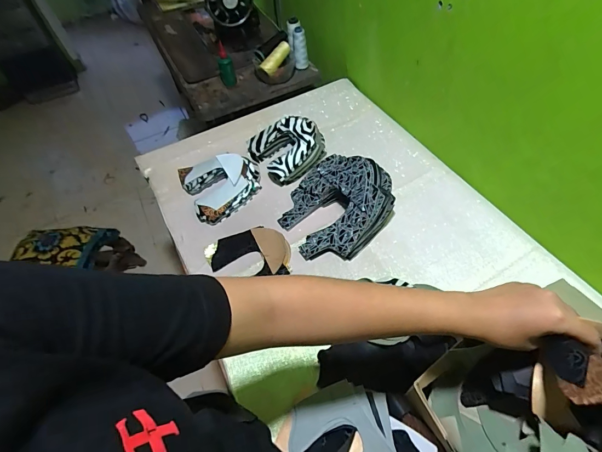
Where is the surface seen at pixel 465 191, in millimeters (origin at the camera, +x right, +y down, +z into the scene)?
(351, -74, 712)

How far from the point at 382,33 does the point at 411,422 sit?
823mm

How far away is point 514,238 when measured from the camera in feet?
2.079

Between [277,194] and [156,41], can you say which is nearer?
[277,194]

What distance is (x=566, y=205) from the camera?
55.8 centimetres

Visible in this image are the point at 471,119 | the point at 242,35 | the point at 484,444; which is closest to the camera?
the point at 484,444

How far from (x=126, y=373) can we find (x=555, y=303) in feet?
1.180

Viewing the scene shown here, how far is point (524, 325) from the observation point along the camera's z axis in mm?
311

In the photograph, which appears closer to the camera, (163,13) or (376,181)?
(376,181)

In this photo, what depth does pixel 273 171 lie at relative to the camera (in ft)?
2.513

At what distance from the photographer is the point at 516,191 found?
640mm

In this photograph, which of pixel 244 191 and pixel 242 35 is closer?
pixel 244 191

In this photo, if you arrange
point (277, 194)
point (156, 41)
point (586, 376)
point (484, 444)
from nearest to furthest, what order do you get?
1. point (586, 376)
2. point (484, 444)
3. point (277, 194)
4. point (156, 41)

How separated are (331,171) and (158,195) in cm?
38.7

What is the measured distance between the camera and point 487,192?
2.313 feet

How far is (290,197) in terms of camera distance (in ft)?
2.438

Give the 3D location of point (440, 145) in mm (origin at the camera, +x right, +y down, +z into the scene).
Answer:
(319, -183, 766)

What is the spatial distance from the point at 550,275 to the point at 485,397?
0.283 metres

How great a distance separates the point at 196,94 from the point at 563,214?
0.969 meters

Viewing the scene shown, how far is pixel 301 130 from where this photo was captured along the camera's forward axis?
0.793 meters

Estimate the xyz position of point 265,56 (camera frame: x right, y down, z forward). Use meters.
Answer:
(-0.099, -0.486, 0.996)

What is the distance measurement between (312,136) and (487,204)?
0.399m

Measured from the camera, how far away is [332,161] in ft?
2.286
